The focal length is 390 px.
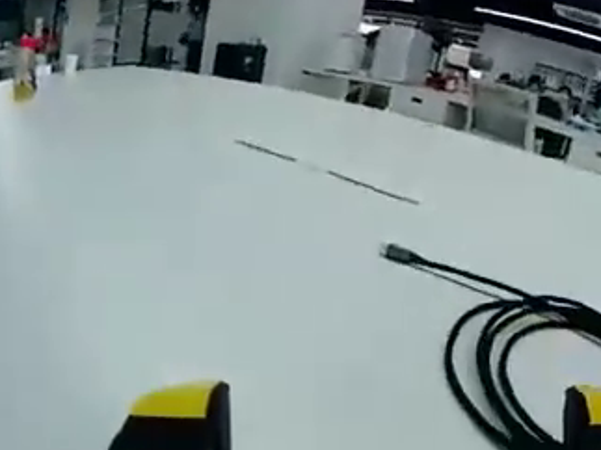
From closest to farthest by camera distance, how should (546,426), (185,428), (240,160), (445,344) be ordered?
1. (185,428)
2. (546,426)
3. (445,344)
4. (240,160)

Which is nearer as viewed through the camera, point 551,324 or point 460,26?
point 551,324

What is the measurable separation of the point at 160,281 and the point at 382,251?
0.566 feet

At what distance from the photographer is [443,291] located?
264 mm

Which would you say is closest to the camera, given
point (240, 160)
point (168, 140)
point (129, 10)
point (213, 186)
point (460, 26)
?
point (213, 186)

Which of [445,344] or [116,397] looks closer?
[116,397]

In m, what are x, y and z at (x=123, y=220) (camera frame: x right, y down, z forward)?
(-0.158, -0.004, 0.322)

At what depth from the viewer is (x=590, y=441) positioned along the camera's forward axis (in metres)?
0.06

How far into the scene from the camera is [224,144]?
56.5cm

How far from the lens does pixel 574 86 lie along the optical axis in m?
4.37

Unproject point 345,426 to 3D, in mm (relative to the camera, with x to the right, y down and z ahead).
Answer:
(16, 90, 159)

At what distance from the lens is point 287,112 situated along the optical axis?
86.7 cm

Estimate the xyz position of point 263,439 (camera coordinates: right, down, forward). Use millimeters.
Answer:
(-20, 91, 151)

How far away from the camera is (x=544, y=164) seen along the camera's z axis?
2.444 feet

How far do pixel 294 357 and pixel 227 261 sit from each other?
10.4cm

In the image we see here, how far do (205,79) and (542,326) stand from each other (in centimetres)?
143.4

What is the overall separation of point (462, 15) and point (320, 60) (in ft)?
10.17

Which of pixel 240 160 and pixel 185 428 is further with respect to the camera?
pixel 240 160

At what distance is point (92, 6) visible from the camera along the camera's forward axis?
6062 mm

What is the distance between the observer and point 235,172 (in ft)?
1.49

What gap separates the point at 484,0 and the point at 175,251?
6235 mm

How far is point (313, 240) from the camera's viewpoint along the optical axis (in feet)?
1.05

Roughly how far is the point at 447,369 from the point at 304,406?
0.259ft
